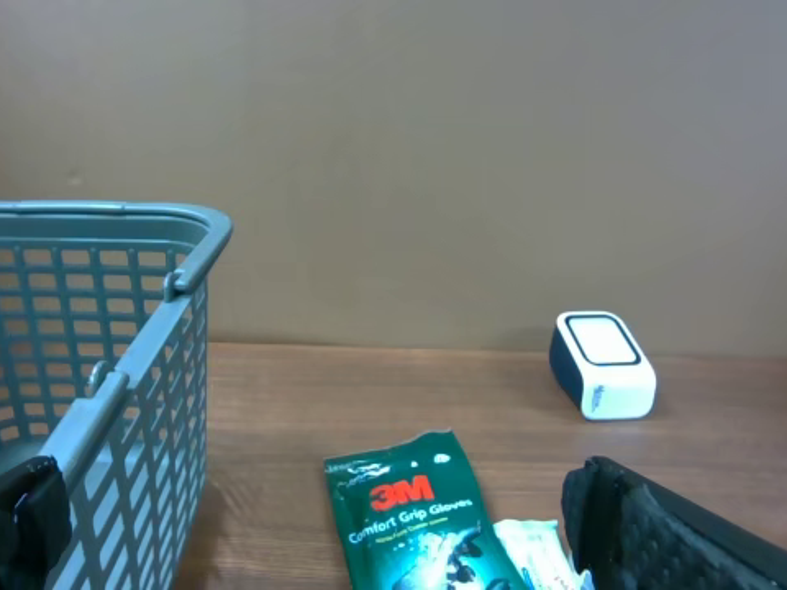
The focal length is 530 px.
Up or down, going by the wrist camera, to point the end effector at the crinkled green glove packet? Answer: down
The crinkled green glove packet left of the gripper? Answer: no
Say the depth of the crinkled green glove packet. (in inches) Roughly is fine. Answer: 18 in
